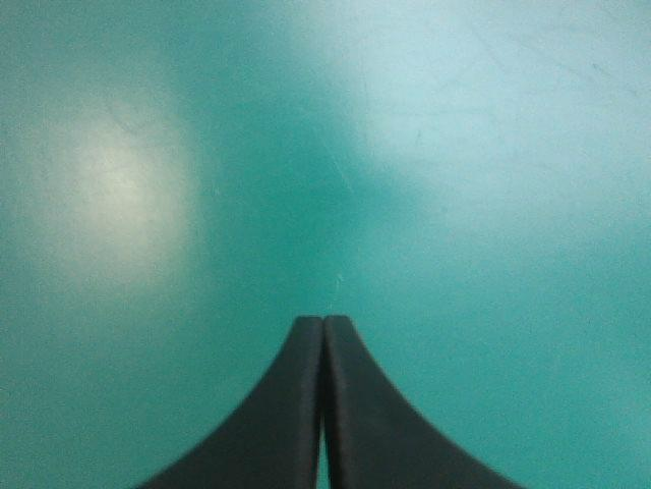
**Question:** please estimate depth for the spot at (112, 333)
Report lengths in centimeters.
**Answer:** Roughly 22.5 cm

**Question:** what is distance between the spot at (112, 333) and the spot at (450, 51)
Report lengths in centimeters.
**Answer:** Roughly 18.6 cm

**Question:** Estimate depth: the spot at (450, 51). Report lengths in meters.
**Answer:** Roughly 0.198 m

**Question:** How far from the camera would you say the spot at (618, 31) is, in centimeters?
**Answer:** Roughly 19.6 cm

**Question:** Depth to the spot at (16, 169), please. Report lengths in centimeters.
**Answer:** Roughly 21.0 cm

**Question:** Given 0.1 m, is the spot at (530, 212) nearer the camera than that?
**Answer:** No

